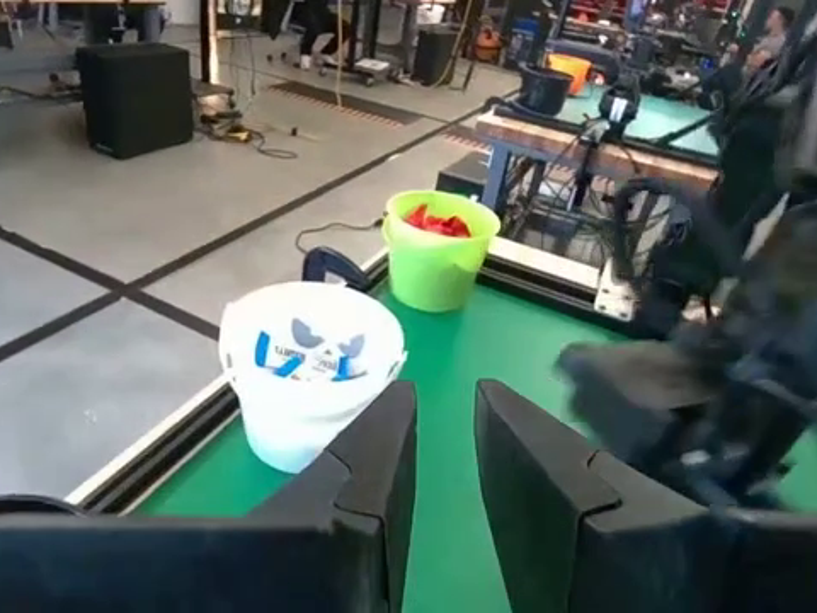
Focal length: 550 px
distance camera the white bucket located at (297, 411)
16.4 inches
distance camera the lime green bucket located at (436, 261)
26.4 inches
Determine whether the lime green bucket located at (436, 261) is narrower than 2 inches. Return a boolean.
False
